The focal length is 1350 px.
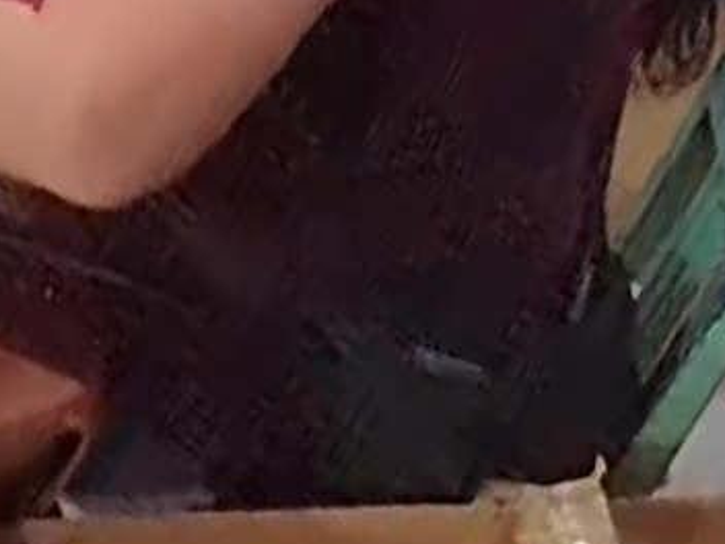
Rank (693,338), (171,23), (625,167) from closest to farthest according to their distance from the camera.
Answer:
1. (171,23)
2. (693,338)
3. (625,167)

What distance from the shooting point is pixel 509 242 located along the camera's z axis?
2.596 ft

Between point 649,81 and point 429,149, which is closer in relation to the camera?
point 429,149

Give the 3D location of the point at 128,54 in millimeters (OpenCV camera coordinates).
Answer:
(-102, -95, 590)

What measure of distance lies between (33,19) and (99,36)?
0.114ft

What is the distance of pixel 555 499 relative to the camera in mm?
632

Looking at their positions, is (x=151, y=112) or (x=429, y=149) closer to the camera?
(x=151, y=112)

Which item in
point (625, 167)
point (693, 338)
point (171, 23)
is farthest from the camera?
point (625, 167)

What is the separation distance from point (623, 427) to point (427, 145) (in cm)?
22.7

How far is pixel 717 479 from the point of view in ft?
5.092

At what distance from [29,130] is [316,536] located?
0.841 feet

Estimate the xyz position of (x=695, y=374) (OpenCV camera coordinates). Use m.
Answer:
(0.196, 0.060, 0.809)

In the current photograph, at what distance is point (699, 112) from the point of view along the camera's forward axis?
2.878 ft

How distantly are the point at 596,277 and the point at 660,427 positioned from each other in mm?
113

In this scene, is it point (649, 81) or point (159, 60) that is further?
point (649, 81)

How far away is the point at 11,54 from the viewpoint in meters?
0.608

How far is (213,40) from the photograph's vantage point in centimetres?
56.9

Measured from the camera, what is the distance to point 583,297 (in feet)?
2.635

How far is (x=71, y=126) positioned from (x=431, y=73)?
205 mm

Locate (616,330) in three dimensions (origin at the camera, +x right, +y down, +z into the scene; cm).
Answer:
(15.0, 3.5, 81.0)

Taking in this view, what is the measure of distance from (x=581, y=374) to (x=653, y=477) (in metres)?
0.079

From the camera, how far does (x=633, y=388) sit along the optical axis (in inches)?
32.48

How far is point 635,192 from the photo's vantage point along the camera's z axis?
0.947 m
